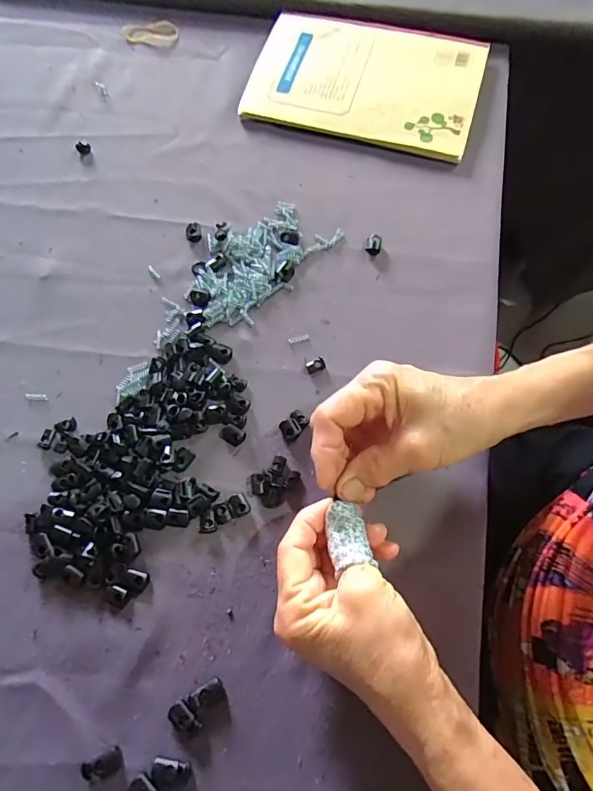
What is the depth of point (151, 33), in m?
0.488
